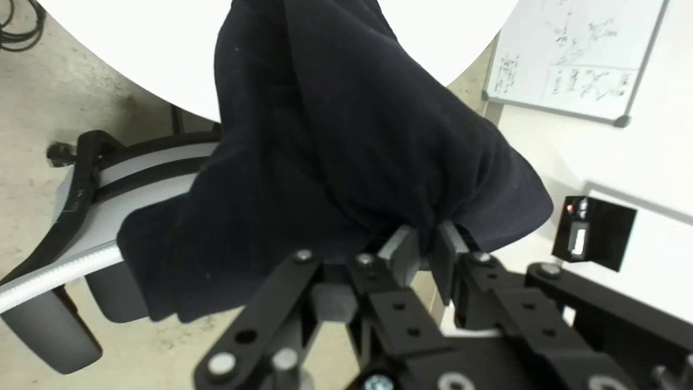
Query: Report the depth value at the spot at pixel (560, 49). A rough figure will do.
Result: I'd estimate 57 inches.
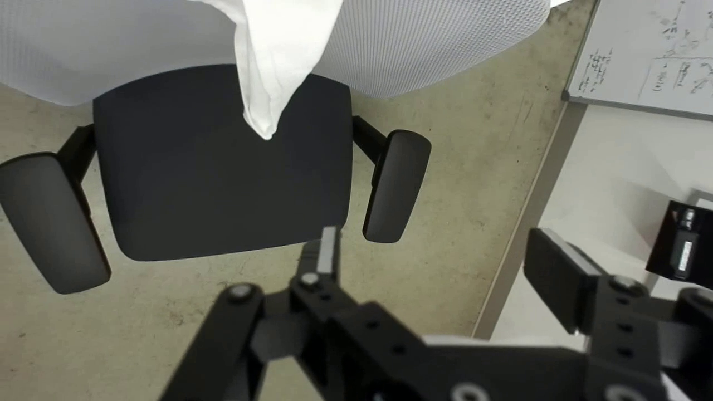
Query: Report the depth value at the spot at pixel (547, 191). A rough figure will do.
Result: I'd estimate 66 inches.
